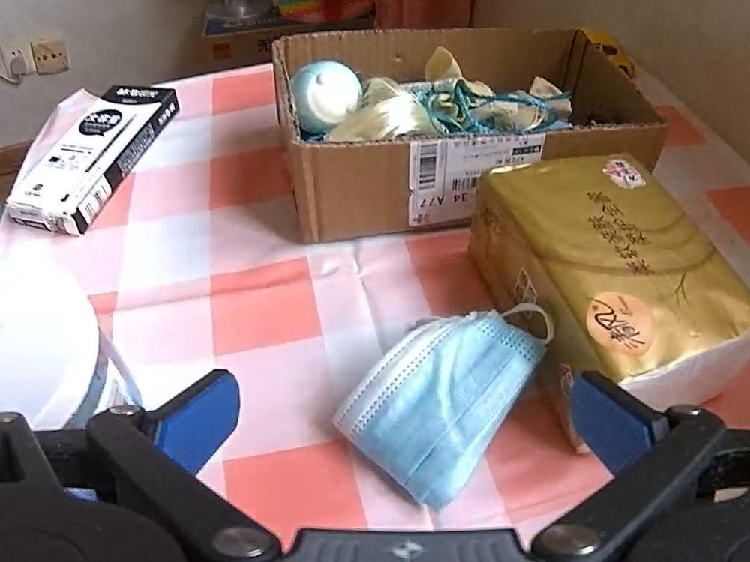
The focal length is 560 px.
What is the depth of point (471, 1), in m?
0.881
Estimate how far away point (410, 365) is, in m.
0.223
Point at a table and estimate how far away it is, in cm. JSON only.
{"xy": [278, 312], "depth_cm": 28.0}
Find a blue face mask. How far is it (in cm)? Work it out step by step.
Position in the image: (441, 409)
Opposite edges: (403, 339), (499, 423)
Span in the image = √((499 - 403)² + (423 - 339)²) = 128 px
True span ≈ 5.3 cm
Distance = focal length × true span / span in the image = 560 × 5.3 / 128 = 23.2 cm
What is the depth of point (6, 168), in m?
1.188
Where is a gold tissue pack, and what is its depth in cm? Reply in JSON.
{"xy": [619, 259], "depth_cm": 22.9}
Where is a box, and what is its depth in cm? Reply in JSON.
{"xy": [466, 139], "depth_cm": 28.0}
